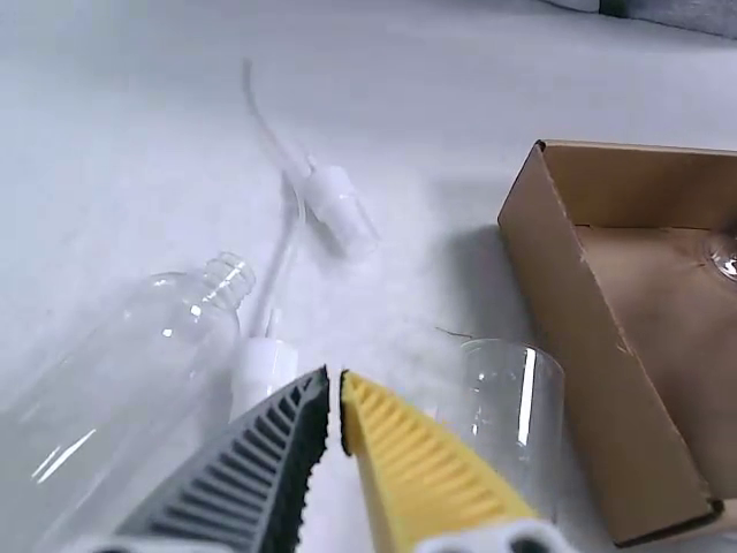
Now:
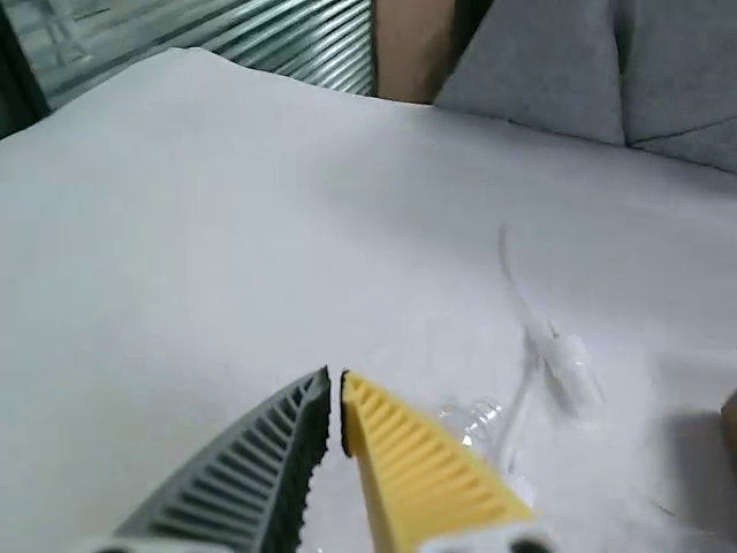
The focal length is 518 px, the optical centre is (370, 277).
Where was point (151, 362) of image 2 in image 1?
out of view
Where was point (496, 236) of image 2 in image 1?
[238, 73]
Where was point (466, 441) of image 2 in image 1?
[214, 315]
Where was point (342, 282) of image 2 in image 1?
[21, 152]
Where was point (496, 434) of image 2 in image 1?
[248, 300]
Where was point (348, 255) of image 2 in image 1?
[29, 117]
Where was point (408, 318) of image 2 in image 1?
[123, 183]
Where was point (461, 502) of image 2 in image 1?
on the gripper
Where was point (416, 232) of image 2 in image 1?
[129, 78]
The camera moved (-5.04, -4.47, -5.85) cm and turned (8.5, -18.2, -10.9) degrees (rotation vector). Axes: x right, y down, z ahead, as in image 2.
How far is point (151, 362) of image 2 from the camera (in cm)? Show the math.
In image 1: out of view, so can't triangulate
Estimated depth: about 30.5 cm
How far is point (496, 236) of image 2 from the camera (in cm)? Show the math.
In image 1: (238, 73)
Lens distortion: small
Without the rotation = (238, 73) rotated by (-8.5, 18.2, 10.9) degrees = (438, 156)
Parallax in y = 156 - 236 = -80 px
Pixels from centre = 156 - 277 = -121 px
Depth = (focal length * move down - pixels from centre * move ahead) / parallax = (518 * (-4.47) - (-121) * (-5.85)) / (-80) = (-2315.46 - 707.85) / (-80) = -3023.31 / (-80) = 37.8 cm
